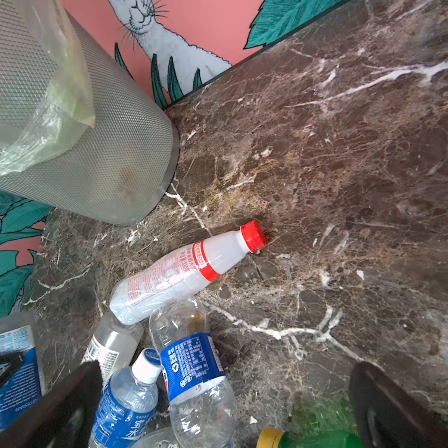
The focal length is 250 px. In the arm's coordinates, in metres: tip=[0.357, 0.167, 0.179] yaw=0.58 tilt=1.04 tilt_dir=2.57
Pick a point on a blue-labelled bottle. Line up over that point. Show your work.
Blue-labelled bottle: pixel (201, 394)
Spot straight below the gripper: (330, 363)
Offset right in the picture ≈ -0.101 m
Offset up in the picture ≈ -0.021 m
Picture right, in the arm's axes = (cos(yaw), sin(yaw)) = (cos(0.58), sin(0.58)) = (0.836, 0.548)
Picture up, in the arm's axes = (-sin(yaw), cos(yaw)) = (-0.548, 0.836)
Move = offset right × picture right + offset up × picture up = -0.101 × (0.836, 0.548) + (-0.021) × (-0.548, 0.836) = (-0.073, -0.073) m
Target = tip + move = (0.357, 0.167) + (-0.073, -0.073) = (0.284, 0.094) m
Length of the move = √((-0.073)² + (-0.073)²) = 0.103 m
Already lined up (within 0.02 m)? 0.103 ≥ 0.02, so no
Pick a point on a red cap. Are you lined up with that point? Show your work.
Red cap: pixel (253, 234)
Spot straight below the gripper: (330, 363)
Offset right in the picture ≈ -0.049 m
Offset up in the picture ≈ 0.116 m
Picture right, in the arm's axes = (cos(yaw), sin(yaw)) = (cos(0.58), sin(0.58)) = (0.836, 0.548)
Picture up, in the arm's axes = (-sin(yaw), cos(yaw)) = (-0.548, 0.836)
Move = offset right × picture right + offset up × picture up = -0.049 × (0.836, 0.548) + 0.116 × (-0.548, 0.836) = (-0.105, 0.070) m
Target = tip + move = (0.357, 0.167) + (-0.105, 0.070) = (0.252, 0.237) m
Length of the move = √((-0.105)² + 0.070²) = 0.126 m
Lined up (within 0.02 m)? 0.126 ≥ 0.02, so no
